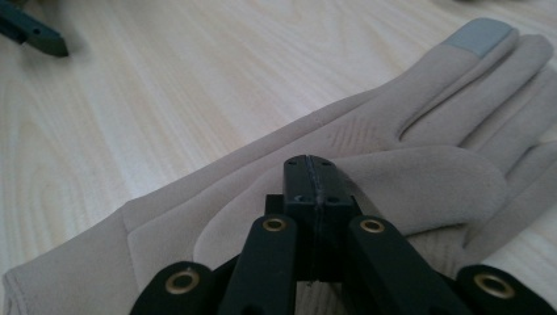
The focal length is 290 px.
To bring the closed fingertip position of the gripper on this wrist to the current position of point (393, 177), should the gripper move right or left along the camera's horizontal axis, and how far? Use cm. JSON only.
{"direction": "right", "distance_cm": 2.8}

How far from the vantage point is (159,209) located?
108mm

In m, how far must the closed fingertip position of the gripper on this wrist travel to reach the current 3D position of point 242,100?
0.06

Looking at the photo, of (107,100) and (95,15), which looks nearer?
(107,100)

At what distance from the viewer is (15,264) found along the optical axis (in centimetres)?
13.0

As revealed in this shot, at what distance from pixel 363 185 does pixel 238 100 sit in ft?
0.28

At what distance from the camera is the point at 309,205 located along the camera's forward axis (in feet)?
0.24

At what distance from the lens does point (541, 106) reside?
0.319ft

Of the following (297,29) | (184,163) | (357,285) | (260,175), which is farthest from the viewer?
(297,29)

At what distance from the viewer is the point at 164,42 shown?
180 mm

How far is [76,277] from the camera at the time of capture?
9.5 centimetres

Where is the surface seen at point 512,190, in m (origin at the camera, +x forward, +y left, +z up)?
(0.088, -0.073, -0.011)

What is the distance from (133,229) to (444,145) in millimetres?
113

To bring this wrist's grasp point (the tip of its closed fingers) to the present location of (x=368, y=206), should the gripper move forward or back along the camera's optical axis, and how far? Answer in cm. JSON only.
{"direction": "back", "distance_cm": 2.1}

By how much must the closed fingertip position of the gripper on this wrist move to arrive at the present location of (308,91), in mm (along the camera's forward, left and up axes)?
(34, -6, 40)

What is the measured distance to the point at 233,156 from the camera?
0.421ft

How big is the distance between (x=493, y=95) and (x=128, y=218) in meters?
0.14

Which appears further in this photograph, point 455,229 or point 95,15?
point 95,15

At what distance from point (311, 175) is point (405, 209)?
31 millimetres

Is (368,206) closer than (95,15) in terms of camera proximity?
Yes

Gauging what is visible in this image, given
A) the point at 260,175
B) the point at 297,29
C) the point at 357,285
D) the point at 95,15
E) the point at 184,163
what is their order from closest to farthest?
the point at 357,285
the point at 260,175
the point at 184,163
the point at 297,29
the point at 95,15

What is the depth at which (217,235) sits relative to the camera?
9.3 cm

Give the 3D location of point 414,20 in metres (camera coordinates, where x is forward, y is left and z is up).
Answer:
(0.156, -0.075, 0.075)

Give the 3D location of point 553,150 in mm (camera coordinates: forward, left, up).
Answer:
(91, -88, 2)

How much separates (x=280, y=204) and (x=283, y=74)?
8.9 centimetres

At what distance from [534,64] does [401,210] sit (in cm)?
8.0

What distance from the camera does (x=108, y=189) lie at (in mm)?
139
